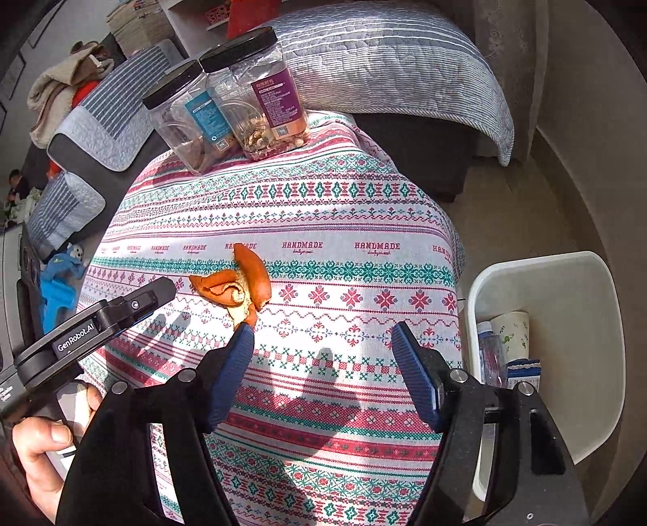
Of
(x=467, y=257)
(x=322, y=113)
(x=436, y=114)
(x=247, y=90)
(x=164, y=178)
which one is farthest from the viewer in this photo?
(x=467, y=257)

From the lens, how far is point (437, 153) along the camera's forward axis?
1.219ft

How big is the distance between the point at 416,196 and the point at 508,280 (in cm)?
12.6

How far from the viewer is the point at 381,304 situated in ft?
0.644

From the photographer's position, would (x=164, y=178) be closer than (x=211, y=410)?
No

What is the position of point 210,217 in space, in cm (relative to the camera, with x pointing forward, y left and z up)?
(27.9, 13.9, 5.8)

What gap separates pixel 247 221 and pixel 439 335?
0.734 ft

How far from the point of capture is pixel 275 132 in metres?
0.271

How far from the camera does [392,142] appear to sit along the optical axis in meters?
0.364

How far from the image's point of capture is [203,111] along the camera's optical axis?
246 mm

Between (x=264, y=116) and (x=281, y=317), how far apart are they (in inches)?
8.84

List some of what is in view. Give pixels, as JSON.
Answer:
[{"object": "white waste bin", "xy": [566, 291]}]

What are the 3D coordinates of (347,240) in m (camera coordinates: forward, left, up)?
(0.227, -0.021, 0.021)

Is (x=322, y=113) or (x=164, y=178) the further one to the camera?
(x=164, y=178)

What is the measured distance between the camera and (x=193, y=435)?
50 millimetres

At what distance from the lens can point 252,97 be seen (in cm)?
22.2

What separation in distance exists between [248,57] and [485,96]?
0.924 ft

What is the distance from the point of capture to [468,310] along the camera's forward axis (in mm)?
172
